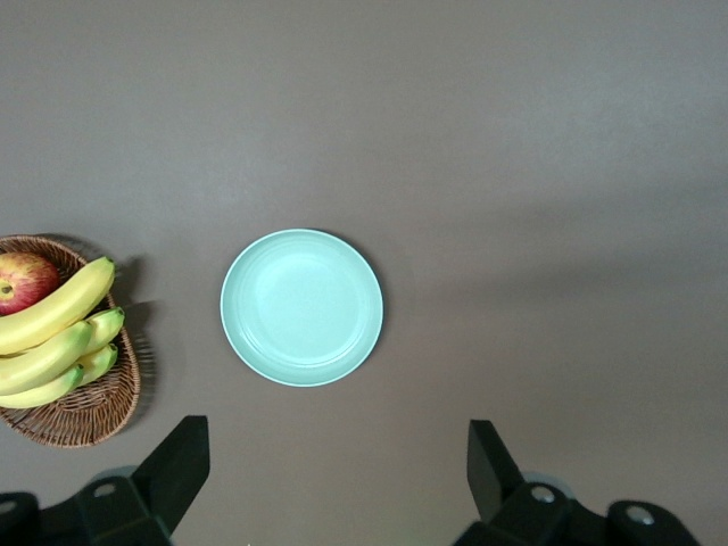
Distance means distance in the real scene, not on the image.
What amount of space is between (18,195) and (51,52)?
174mm

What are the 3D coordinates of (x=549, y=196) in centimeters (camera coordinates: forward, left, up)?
(53.2, -22.1, 9.9)

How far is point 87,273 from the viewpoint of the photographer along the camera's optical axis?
0.49m

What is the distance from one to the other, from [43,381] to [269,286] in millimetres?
267

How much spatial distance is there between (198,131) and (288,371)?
1.029 ft

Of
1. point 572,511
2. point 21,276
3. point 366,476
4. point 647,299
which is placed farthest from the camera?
point 366,476

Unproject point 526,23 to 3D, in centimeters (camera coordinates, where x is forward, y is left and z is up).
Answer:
(49.7, -18.0, 29.0)

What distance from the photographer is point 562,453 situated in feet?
1.95

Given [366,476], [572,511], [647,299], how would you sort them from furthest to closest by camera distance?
[366,476], [647,299], [572,511]

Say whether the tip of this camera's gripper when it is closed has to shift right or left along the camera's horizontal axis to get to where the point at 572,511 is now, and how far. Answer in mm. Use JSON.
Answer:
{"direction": "right", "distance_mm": 58}

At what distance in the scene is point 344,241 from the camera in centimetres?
54.5

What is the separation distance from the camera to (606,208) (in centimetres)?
53.4

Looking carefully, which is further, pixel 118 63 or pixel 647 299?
pixel 647 299

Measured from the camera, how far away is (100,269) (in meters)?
0.50

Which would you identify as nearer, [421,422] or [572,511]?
[572,511]

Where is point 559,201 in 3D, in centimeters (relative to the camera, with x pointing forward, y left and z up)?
(53.3, -23.3, 9.2)

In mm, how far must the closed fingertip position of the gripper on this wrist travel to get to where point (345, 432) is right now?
453

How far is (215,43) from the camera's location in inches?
19.87

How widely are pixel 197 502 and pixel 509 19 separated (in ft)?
2.43

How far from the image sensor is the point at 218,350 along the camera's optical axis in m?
0.57

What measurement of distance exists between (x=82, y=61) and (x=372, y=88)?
1.115 feet

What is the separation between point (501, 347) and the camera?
0.57 meters

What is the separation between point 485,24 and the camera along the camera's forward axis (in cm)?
49.8

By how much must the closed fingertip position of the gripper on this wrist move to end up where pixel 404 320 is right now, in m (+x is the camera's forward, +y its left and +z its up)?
(0.398, -0.057, 0.008)

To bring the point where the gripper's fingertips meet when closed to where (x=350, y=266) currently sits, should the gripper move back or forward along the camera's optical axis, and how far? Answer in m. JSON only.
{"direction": "forward", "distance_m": 0.379}

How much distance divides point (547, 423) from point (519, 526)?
556mm

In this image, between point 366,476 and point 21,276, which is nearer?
point 21,276
